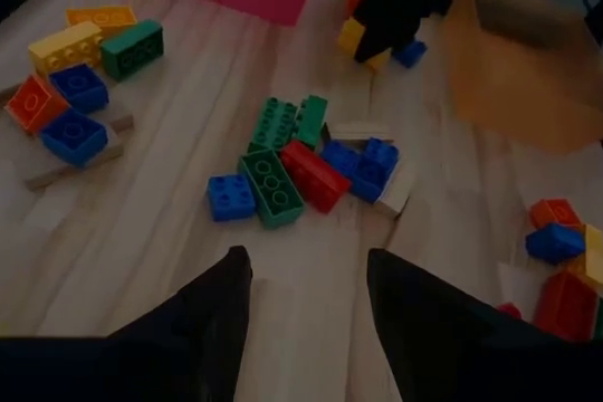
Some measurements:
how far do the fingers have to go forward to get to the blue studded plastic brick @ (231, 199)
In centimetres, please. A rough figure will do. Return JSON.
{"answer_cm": 17}
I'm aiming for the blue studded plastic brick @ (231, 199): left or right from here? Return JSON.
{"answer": "left"}
